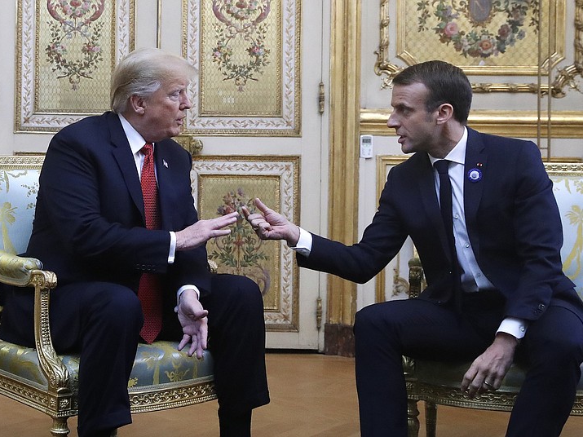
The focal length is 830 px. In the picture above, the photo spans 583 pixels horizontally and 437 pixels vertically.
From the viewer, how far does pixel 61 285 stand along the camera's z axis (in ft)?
7.45

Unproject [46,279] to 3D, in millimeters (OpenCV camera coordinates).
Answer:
(-639, 159, 2152)

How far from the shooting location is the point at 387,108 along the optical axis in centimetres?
427

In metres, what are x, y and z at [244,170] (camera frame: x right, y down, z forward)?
(-0.25, -0.25, 4.34)

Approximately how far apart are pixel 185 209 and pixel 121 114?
34 cm

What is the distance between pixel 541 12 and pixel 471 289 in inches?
92.3

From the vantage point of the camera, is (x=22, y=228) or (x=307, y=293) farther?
(x=307, y=293)

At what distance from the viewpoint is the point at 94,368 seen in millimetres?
2013

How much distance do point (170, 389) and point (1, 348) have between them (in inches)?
20.3

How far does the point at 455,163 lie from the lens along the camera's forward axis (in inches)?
91.6

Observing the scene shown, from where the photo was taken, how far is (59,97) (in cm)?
435

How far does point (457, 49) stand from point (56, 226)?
2648mm

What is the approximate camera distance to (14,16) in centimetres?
432

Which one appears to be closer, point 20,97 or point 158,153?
point 158,153

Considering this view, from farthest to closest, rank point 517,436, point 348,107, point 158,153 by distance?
point 348,107 → point 158,153 → point 517,436

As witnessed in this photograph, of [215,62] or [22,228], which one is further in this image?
[215,62]

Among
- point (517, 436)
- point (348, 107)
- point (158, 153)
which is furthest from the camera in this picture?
point (348, 107)

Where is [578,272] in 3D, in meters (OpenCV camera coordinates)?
(0.90, 0.17, 2.60)

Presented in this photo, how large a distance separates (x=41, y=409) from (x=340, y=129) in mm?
2541

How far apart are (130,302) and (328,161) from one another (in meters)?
2.37

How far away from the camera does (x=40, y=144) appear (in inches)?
171

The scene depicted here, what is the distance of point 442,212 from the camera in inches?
90.0

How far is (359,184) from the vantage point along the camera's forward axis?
14.1ft
